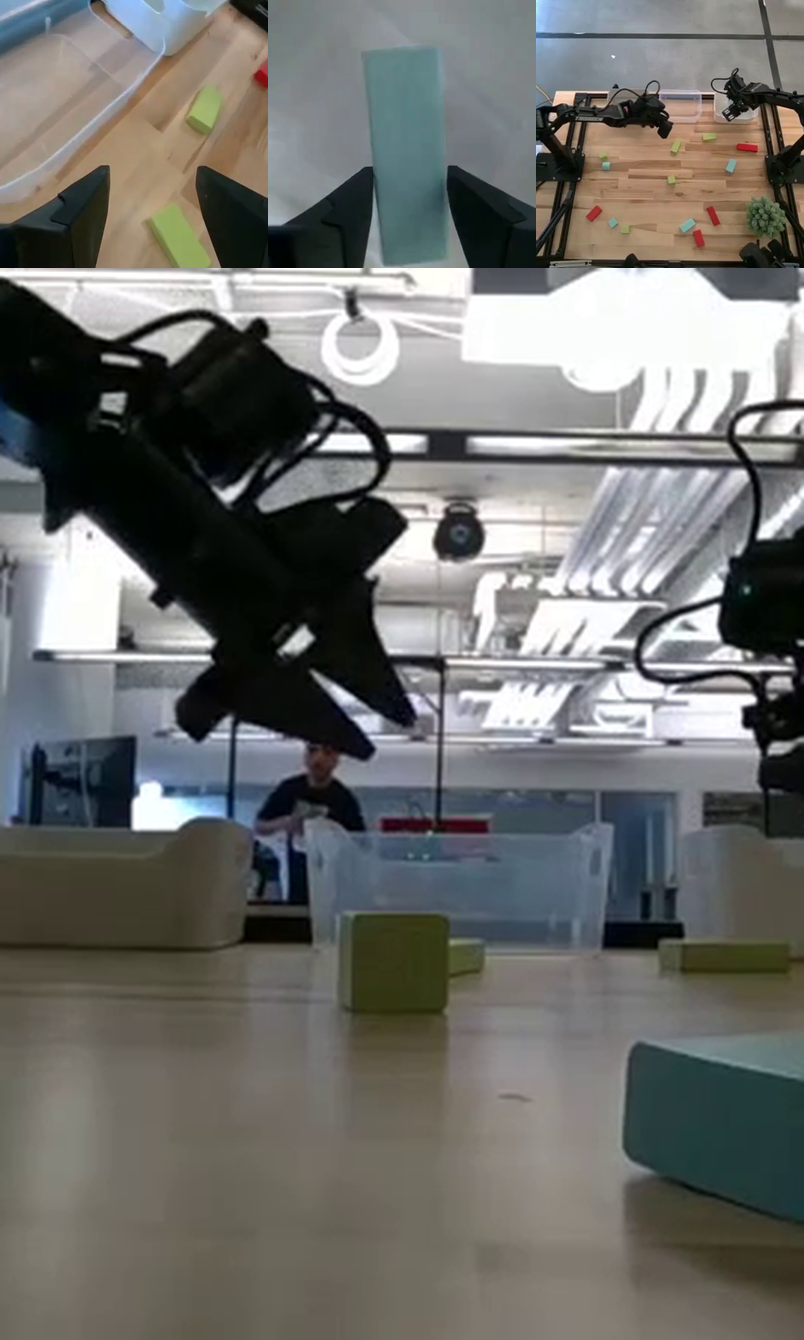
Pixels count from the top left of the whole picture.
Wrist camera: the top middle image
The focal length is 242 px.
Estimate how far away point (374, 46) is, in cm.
15.0
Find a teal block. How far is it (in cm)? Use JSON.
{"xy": [403, 112], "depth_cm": 9.6}
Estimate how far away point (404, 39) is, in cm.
15.2
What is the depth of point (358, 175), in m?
0.10
